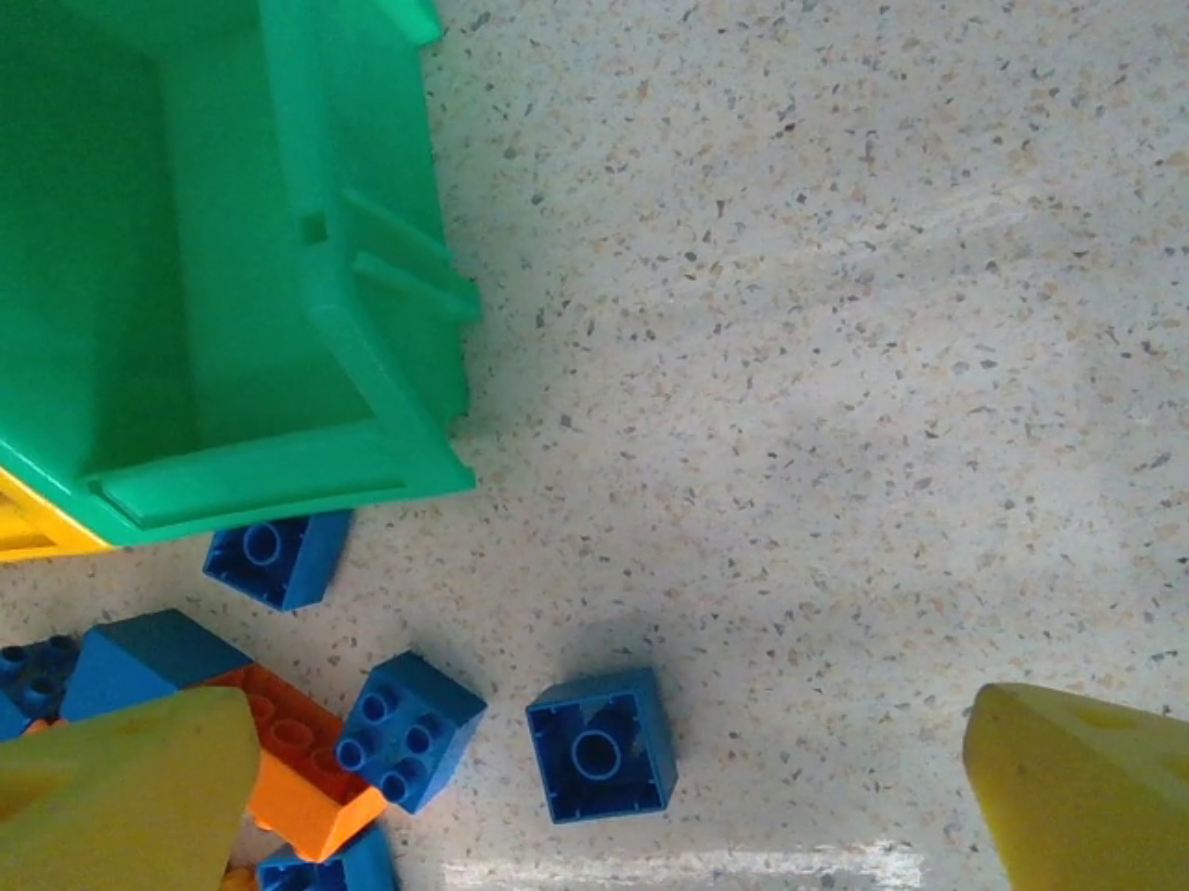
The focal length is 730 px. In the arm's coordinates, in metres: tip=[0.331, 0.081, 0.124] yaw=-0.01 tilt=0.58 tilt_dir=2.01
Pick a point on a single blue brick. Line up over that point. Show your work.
Single blue brick: pixel (595, 747)
Spot straight below the gripper: (717, 598)
Gap right in the image ≈ -0.032 m
Gap up in the image ≈ -0.038 m
Image right, in the arm's axes = (cos(yaw), sin(yaw)) = (cos(-0.01), sin(-0.01)) = (1.000, -0.010)
Image up, in the arm's axes = (-sin(yaw), cos(yaw)) = (0.010, 1.000)
Move = gap right × image right + gap up × image up = -0.032 × (1.000, -0.010) + (-0.038) × (0.010, 1.000) = (-0.032, -0.038) m
Target = tip + move = (0.331, 0.081) + (-0.032, -0.038) = (0.299, 0.043) m
Length of the move = √((-0.032)² + (-0.038)²) = 0.050 m
Lined up to begin with (within 0.02 m)? 0.050 ≥ 0.02, so no
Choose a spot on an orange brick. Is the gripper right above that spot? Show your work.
Orange brick: pixel (307, 761)
Spot straight below the gripper: (717, 598)
Gap right in the image ≈ -0.117 m
Gap up in the image ≈ -0.048 m
Image right, in the arm's axes = (cos(yaw), sin(yaw)) = (cos(-0.01), sin(-0.01)) = (1.000, -0.010)
Image up, in the arm's axes = (-sin(yaw), cos(yaw)) = (0.010, 1.000)
Move = gap right × image right + gap up × image up = -0.117 × (1.000, -0.010) + (-0.048) × (0.010, 1.000) = (-0.117, -0.047) m
Target = tip + move = (0.331, 0.081) + (-0.117, -0.047) = (0.214, 0.034) m
Length of the move = √((-0.117)² + (-0.047)²) = 0.126 m
Lined up (within 0.02 m)? 0.126 ≥ 0.02, so no
